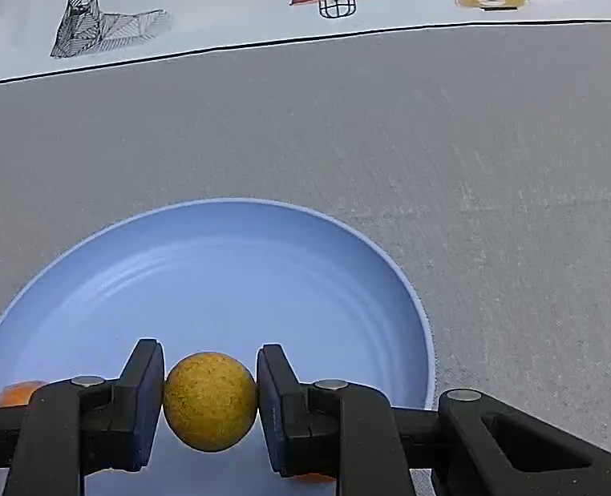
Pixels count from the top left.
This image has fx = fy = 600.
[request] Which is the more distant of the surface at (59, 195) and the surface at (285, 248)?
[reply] The surface at (59, 195) is farther.
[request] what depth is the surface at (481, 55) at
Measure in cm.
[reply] Close to 42.6cm.
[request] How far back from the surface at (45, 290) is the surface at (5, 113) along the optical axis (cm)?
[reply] Close to 18.4cm.
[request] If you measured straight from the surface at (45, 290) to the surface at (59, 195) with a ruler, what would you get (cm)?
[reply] roughly 11.5cm
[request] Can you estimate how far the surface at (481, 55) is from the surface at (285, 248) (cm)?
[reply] The distance is about 24.1cm.
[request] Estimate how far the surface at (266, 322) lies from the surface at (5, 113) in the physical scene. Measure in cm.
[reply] Looks like 34.0cm.
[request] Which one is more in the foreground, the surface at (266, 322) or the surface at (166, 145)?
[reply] The surface at (266, 322) sits closer.
